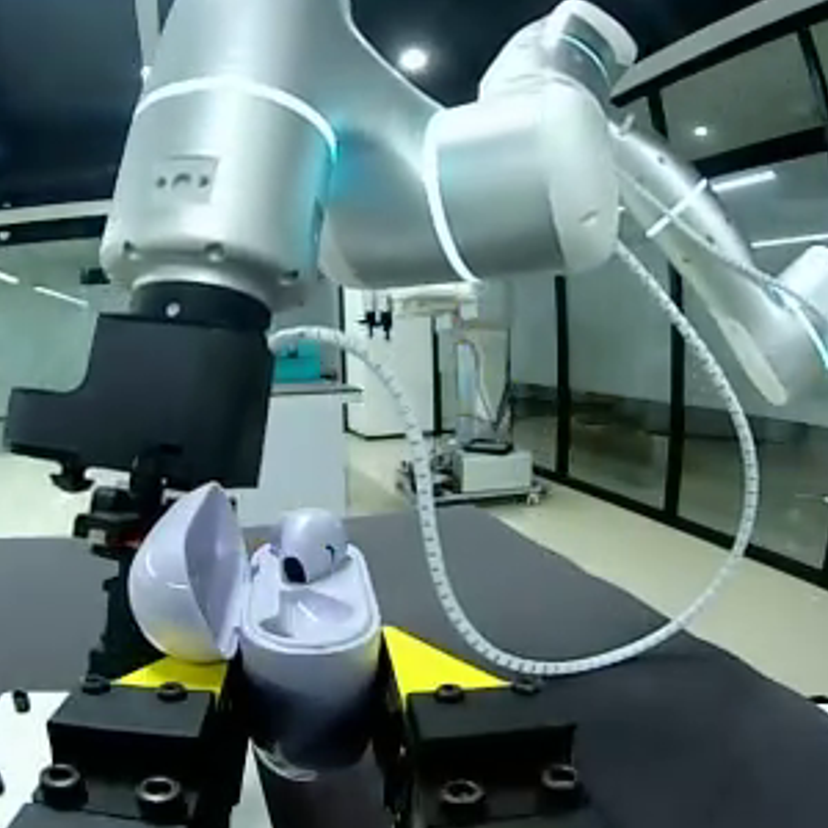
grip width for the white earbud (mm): 14
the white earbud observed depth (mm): 111
